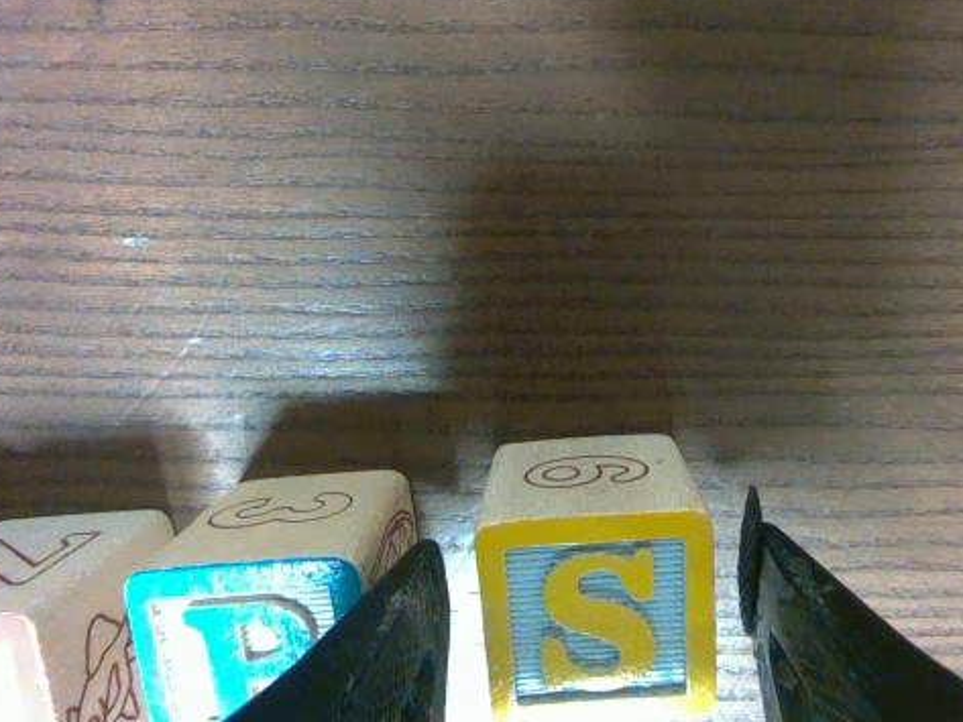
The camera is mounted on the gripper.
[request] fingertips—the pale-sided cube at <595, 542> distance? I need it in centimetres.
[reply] 1.8 cm
